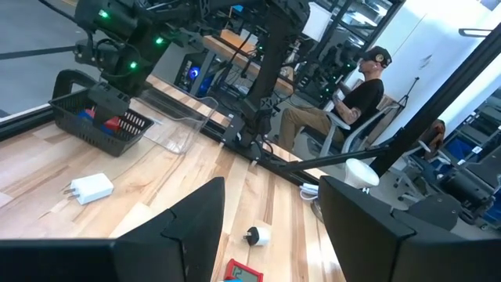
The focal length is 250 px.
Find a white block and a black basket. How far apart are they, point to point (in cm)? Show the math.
White block: pixel (92, 187), depth ≈ 38.8 cm
Black basket: pixel (70, 104), depth ≈ 49.3 cm
Gap across the image ≈ 18.2 cm
Depth gap = 49.3 - 38.8 = 10.5 cm
Straight-line distance = √(gap across the image² + depth gap²) = √(18.2² + 10.5²) = 21.0 cm
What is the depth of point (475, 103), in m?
4.008
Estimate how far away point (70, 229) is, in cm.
34.6
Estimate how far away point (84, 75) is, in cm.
57.1
